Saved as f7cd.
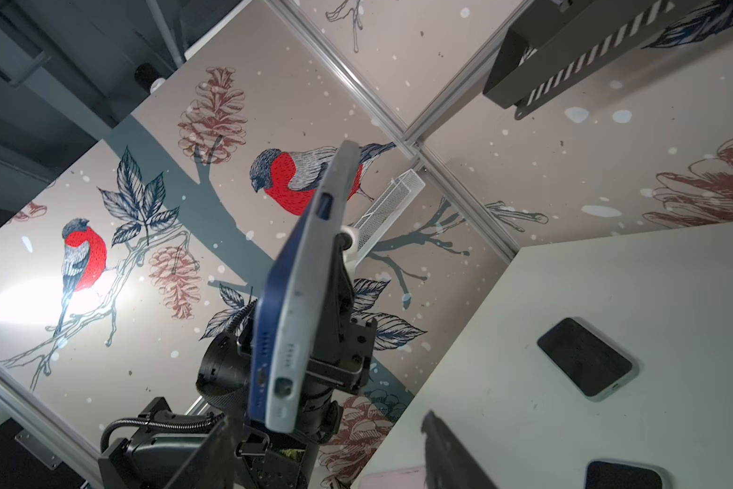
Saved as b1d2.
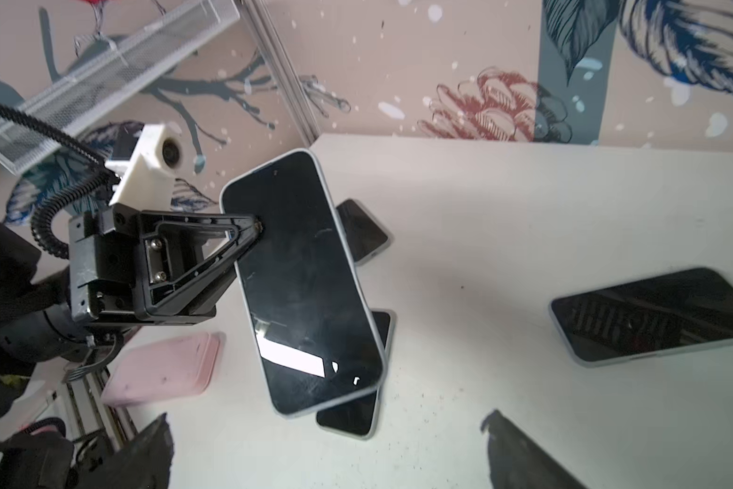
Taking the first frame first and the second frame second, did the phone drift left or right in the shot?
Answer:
left
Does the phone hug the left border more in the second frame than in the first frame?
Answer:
yes
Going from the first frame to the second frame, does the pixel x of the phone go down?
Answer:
yes
